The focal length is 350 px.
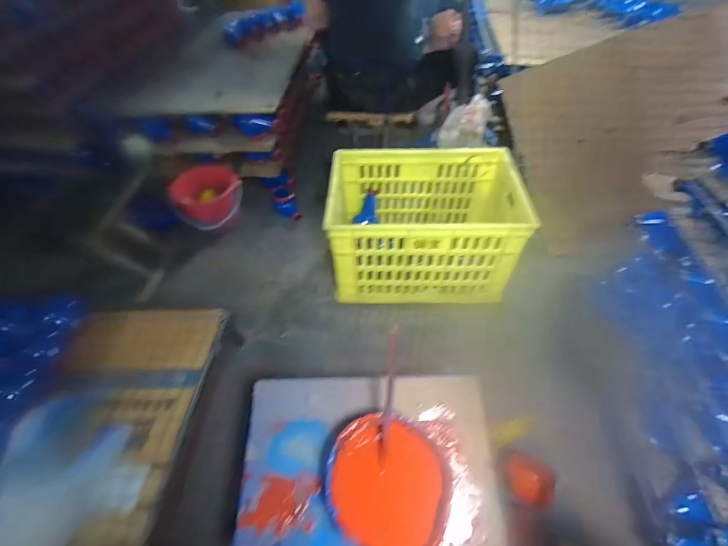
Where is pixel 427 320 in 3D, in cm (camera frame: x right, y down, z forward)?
(17.8, 13.4, 99.4)

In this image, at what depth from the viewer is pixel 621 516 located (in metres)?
0.689

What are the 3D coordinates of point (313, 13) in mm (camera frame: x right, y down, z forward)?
(-209, -1079, 1469)

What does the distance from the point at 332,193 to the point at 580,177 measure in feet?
2.571

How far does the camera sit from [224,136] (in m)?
1.188

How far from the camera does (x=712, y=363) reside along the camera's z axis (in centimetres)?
57.6

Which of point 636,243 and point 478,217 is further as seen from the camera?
point 478,217

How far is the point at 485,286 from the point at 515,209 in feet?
0.712

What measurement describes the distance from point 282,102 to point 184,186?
1.438 ft

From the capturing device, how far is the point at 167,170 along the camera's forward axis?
1.068m

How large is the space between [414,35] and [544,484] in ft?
4.354

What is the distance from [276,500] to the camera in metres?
0.520

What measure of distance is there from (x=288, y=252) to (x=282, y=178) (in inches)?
10.57

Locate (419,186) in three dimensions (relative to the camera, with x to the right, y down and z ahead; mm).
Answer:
(170, -268, 1091)

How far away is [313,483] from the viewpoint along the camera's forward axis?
1.745 ft

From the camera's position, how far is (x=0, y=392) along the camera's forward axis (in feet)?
2.404

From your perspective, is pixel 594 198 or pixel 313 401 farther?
pixel 594 198

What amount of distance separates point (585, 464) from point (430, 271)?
0.548 m

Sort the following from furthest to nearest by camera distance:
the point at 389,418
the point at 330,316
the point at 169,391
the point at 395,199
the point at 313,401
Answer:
the point at 395,199 → the point at 330,316 → the point at 169,391 → the point at 313,401 → the point at 389,418

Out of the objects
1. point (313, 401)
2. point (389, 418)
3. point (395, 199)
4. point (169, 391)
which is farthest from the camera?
point (395, 199)

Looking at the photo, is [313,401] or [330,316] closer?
[313,401]

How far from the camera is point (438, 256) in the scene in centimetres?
91.7

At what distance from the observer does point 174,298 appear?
3.767 feet
